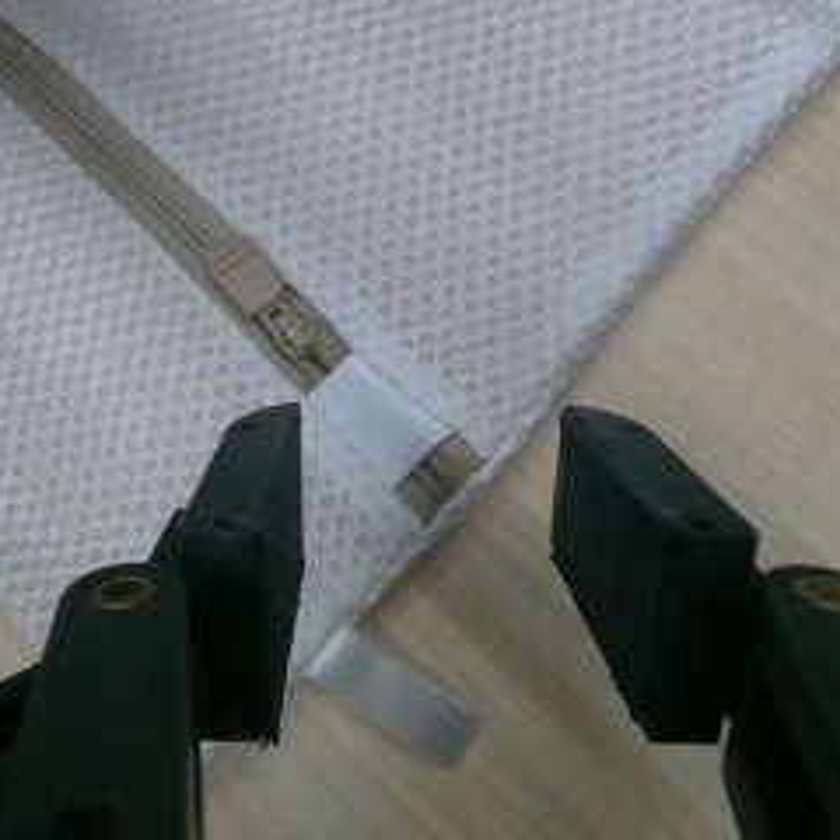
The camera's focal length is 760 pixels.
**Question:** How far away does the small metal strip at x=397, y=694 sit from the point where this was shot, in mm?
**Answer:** Approximately 140mm

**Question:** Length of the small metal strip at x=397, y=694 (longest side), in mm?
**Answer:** Approximately 31mm

